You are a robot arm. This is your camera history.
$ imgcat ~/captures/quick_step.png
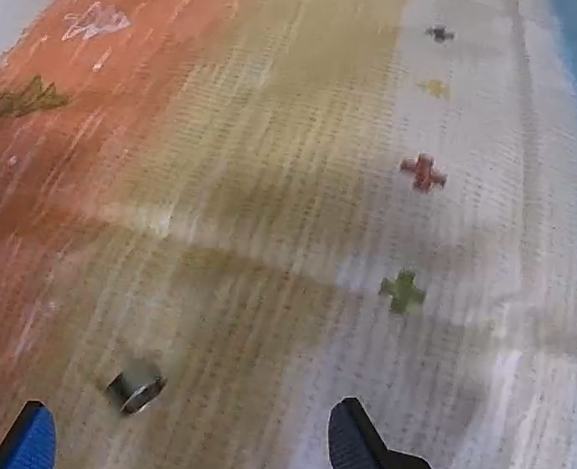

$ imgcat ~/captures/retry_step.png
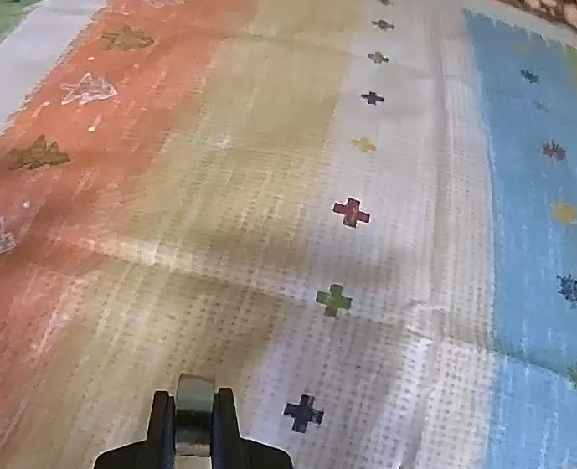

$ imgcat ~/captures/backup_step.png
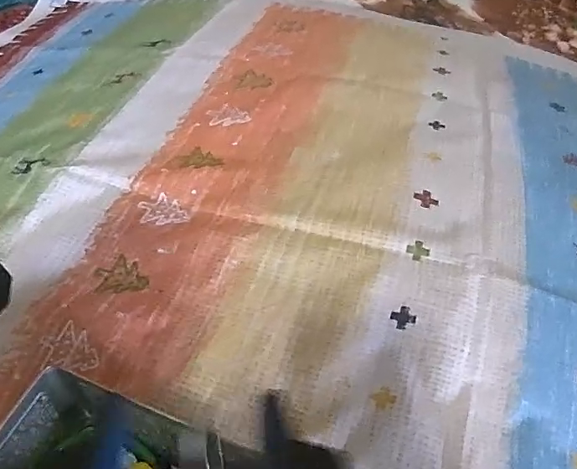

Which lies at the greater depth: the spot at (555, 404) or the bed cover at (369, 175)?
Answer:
The bed cover at (369, 175).
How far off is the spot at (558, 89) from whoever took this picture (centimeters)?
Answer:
Around 56 centimeters.
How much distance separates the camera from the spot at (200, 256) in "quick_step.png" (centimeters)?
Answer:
Around 19 centimeters.
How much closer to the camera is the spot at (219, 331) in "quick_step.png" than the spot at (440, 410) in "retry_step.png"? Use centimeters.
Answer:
4 centimeters.
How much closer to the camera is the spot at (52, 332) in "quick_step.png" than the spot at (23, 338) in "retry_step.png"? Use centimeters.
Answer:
5 centimeters.
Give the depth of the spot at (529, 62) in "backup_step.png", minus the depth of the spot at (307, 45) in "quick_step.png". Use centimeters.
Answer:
34 centimeters.
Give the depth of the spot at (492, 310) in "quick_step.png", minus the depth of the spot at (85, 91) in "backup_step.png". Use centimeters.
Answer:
-34 centimeters.
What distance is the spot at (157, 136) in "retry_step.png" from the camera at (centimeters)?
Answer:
Around 31 centimeters.
